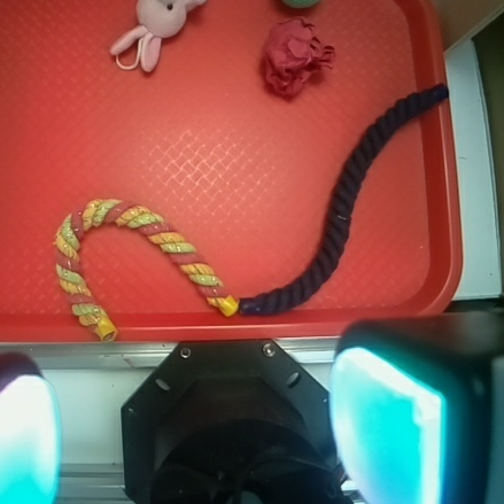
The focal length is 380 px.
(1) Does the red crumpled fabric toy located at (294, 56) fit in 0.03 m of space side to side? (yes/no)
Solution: no
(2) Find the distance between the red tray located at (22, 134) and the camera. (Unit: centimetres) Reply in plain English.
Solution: The red tray located at (22, 134) has a depth from the camera of 27.9 cm.
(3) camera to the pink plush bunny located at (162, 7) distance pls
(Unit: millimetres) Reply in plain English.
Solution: From the viewpoint of this photo, the pink plush bunny located at (162, 7) is 261 mm away.
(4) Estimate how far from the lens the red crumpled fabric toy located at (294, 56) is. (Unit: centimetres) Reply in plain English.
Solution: Along the camera's viewing axis, the red crumpled fabric toy located at (294, 56) is 24.6 cm out.
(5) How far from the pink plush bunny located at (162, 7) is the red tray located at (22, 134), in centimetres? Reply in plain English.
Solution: The distance separating the red tray located at (22, 134) and the pink plush bunny located at (162, 7) is roughly 13.8 cm.
